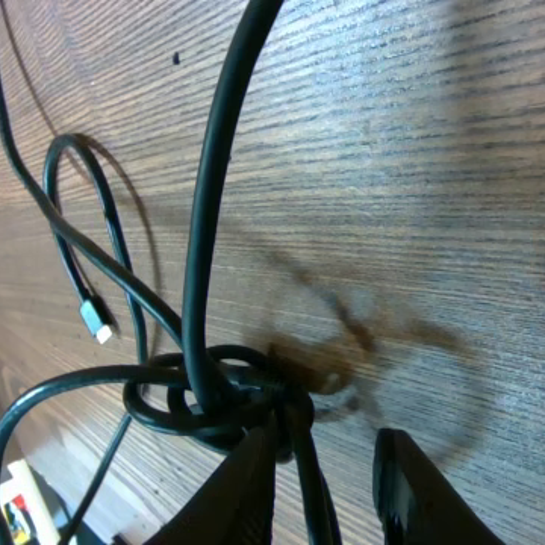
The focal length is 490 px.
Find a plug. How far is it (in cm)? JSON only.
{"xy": [96, 315], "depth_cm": 29.3}
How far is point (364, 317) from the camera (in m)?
0.147
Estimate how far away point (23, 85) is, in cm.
26.0
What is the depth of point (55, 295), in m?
0.357
